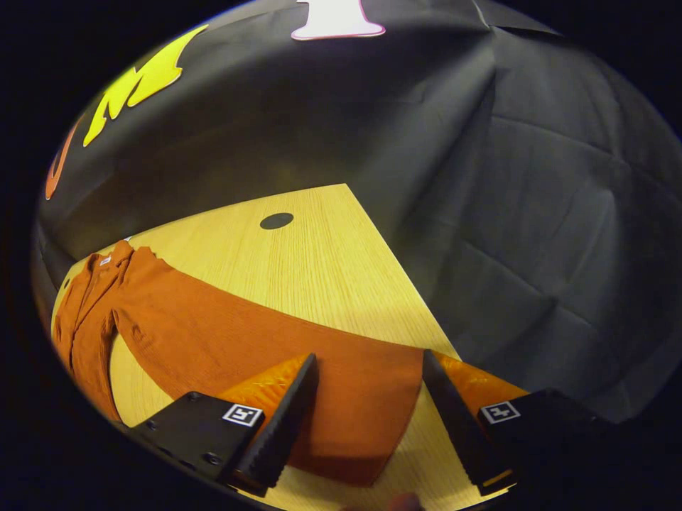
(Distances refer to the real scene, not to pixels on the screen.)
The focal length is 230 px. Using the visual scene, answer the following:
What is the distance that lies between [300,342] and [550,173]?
0.545m

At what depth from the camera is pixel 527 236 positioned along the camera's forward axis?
38.1 centimetres

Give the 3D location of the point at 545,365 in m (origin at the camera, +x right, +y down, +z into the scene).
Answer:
(0.517, 0.328, 0.336)

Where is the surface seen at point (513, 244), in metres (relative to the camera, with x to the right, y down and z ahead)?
(0.399, -0.033, 0.421)

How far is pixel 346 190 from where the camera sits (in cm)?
43.8

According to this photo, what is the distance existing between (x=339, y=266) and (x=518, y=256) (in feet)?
1.477

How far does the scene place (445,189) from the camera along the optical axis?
50.2 cm

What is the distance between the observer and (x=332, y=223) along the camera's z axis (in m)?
0.313

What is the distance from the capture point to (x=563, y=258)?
0.993ft

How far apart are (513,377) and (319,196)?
767mm

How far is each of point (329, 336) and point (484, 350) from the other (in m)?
0.630

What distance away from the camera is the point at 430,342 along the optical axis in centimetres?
14.9

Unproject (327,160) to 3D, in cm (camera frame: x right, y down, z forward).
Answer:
(-3.4, -22.4, 43.5)

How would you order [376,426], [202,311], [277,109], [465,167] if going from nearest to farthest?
1. [376,426]
2. [202,311]
3. [277,109]
4. [465,167]

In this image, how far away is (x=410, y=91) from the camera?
33.4cm

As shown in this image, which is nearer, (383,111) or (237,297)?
(237,297)

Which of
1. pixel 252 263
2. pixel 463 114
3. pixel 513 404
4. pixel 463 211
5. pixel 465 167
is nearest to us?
pixel 513 404

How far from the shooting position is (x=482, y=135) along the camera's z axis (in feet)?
1.309

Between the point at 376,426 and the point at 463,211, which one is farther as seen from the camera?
the point at 463,211

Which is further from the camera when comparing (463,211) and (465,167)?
(463,211)

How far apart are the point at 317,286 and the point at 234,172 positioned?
35.9cm

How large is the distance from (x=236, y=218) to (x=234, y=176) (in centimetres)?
11.9

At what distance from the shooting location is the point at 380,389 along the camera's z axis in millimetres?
123
